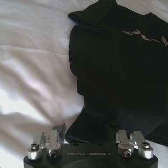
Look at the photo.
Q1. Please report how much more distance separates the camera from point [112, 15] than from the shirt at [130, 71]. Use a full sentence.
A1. With the shirt at [130, 71] set to zero depth, point [112, 15] sits at 0.213m.

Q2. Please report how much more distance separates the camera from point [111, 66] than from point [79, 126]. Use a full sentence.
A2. With point [79, 126] set to zero depth, point [111, 66] sits at 0.118m.

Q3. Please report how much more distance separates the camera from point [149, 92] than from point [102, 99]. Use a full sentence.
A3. With point [102, 99] set to zero depth, point [149, 92] sits at 0.054m.

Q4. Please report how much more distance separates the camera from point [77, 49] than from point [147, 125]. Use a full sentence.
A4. With point [147, 125] set to zero depth, point [77, 49] sits at 0.090m.

